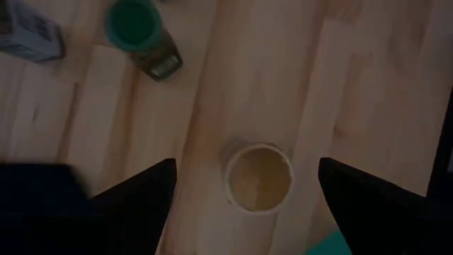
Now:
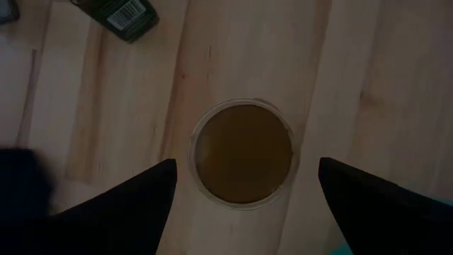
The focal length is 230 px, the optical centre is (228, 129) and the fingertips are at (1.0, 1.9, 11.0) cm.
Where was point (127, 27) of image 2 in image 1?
[162, 73]
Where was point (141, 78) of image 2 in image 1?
[166, 110]
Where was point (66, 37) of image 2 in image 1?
[105, 74]
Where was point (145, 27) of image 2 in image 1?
[172, 71]
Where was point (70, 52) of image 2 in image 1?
[107, 86]
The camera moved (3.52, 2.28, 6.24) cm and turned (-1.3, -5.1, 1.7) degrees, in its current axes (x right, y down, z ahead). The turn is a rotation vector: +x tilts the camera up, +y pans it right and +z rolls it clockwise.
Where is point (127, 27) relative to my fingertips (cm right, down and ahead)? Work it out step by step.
Match in image 1: (162, 73)
Lens distortion: small
With the camera's turn undone = (162, 73) rotated by (1.3, 5.1, -1.7) degrees = (182, 70)
Disparity in x = 182 - 127 = 55 px
Pixels from centre = 182 - 228 = -46 px
Depth = (focal length · move right - pixels from centre · move ahead) / disparity = (230 · 3.52 - (-46) · 6.24) / 55 = (809.6 - (-287.04)) / 55 = 1096.64 / 55 = 19.9 cm
Right of the camera ≈ -8.9 cm
Down from the camera ≈ -9.0 cm
Offset = (right, down, depth) - fingertips = (-8.9, -9.0, 19.9) - (1.0, 1.9, 11.0) = (-9.9, -10.9, 8.9) cm
Would closing now pinch that exact spot? no
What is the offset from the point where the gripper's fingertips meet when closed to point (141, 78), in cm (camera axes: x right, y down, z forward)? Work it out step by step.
Match in image 1: (166, 110)
Lens distortion: small
With the camera's turn undone = (166, 110) rotated by (1.3, 5.1, -1.7) degrees = (187, 107)
Disparity in x = 187 - 141 = 46 px
Pixels from centre = 187 - 228 = -41 px
Depth = (focal length · move right - pixels from centre · move ahead) / disparity = (230 · 3.52 - (-41) · 6.24) / 46 = (809.6 - (-255.84)) / 46 = 1065.44 / 46 = 23.2 cm
Right of the camera = (x - centre x) · depth / focal length = (141 - 228) · 23.2 / 230 = -8.8 cm
Down from the camera = (y - centre y) · depth / focal length = (78 - 129) · 23.2 / 230 = -5.1 cm
Offset = (right, down, depth) - fingertips = (-8.8, -5.1, 23.2) - (1.0, 1.9, 11.0) = (-9.8, -7.0, 12.2) cm
Would closing now pinch that exact spot? no
